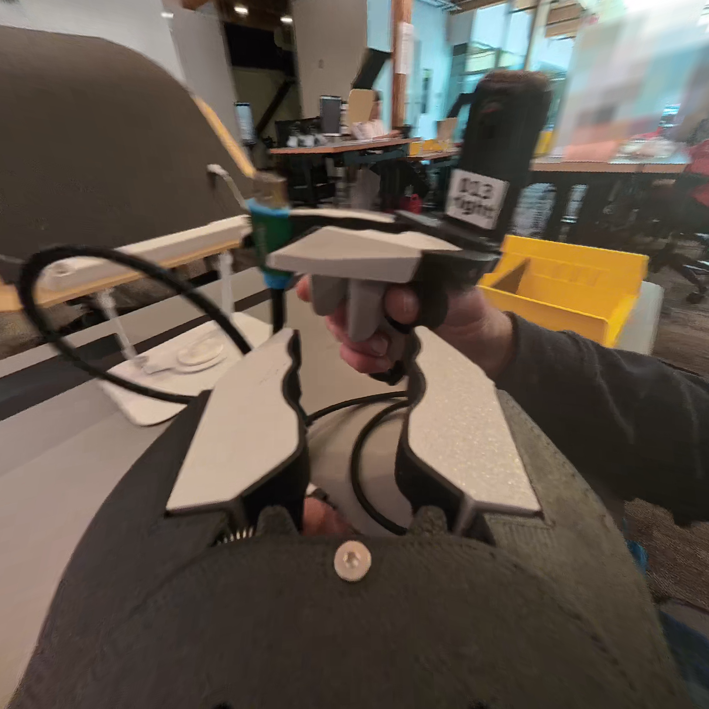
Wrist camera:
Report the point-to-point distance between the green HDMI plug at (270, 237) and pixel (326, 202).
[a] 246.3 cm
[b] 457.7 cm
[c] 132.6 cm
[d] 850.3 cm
[b]
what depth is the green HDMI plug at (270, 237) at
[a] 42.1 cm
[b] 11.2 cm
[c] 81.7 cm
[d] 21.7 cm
[b]
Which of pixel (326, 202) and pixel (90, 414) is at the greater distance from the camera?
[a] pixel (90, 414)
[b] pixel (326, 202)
[b]
